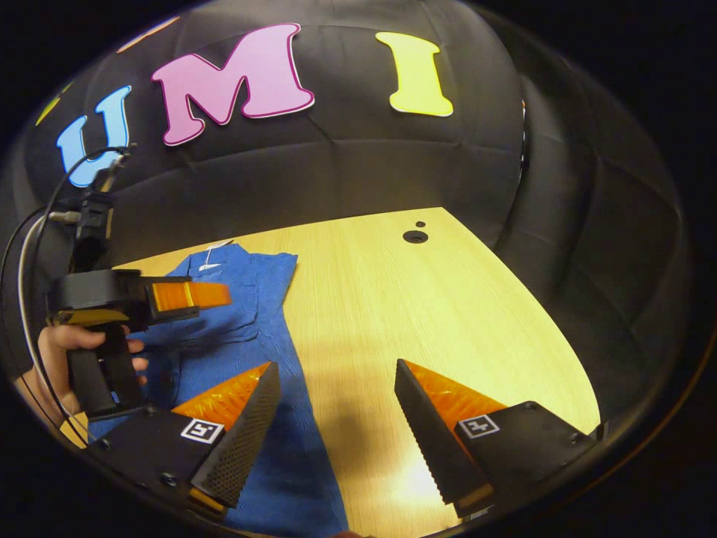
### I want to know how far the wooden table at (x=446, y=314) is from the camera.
33.5 centimeters.

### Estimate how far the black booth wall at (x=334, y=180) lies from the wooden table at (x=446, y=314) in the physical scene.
42.2 centimeters

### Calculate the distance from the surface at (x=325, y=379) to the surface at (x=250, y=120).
~55.3 centimeters

